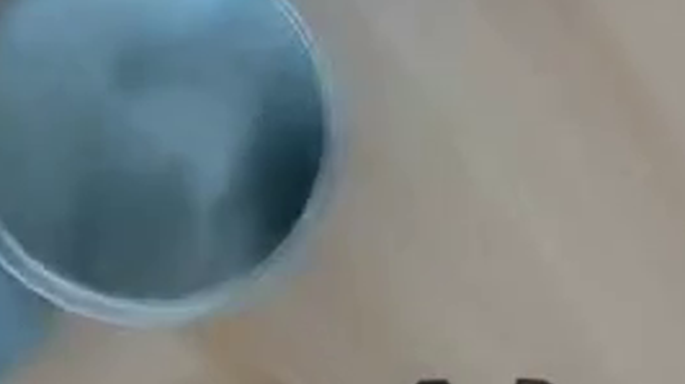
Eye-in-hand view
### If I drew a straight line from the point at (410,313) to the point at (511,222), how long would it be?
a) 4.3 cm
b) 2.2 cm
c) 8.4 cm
a) 4.3 cm

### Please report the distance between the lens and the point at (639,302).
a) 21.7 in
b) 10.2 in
b) 10.2 in

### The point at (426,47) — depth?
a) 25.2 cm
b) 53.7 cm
a) 25.2 cm

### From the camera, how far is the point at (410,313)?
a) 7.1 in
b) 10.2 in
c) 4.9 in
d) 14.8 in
b) 10.2 in

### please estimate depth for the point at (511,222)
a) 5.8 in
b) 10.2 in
b) 10.2 in

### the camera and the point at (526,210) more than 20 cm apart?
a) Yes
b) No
a) Yes

